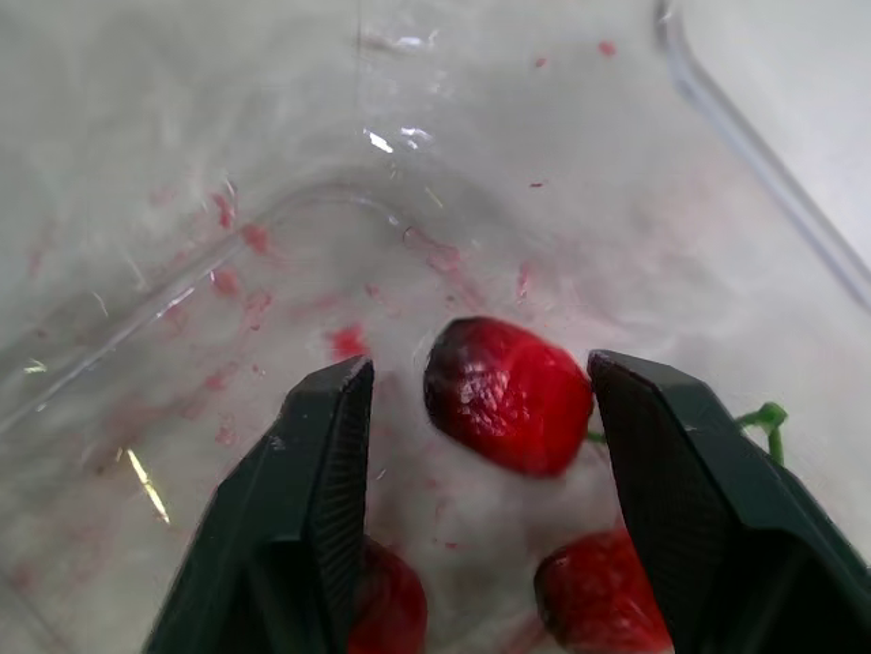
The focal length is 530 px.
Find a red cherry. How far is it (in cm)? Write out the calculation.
Location: (506, 394)
Edges: (430, 356), (585, 434)
Apparent size = √((585 - 430)² + (434 - 356)²) = 174 px
Real size ≈ 3.4 cm
Depth = focal length · real size / apparent size = 530 · 3.4 / 174 = 10.4 cm
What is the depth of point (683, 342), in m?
0.115
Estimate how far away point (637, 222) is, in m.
0.117
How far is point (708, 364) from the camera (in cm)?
11.4
